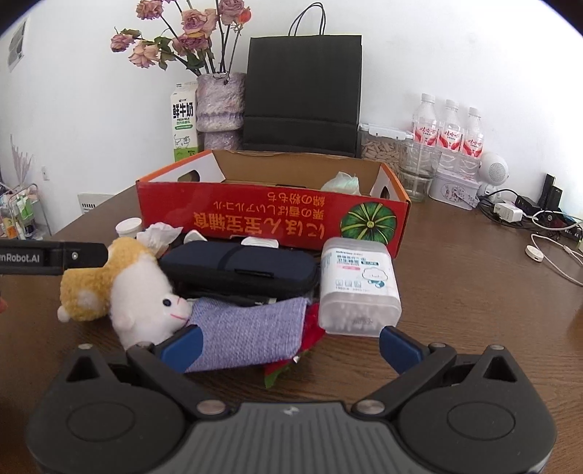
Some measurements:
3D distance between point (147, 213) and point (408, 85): 62 cm.
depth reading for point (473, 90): 44 cm.
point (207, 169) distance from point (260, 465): 49 cm.
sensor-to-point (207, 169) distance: 46 cm.
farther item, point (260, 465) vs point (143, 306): Point (143, 306).
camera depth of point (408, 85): 50 cm.
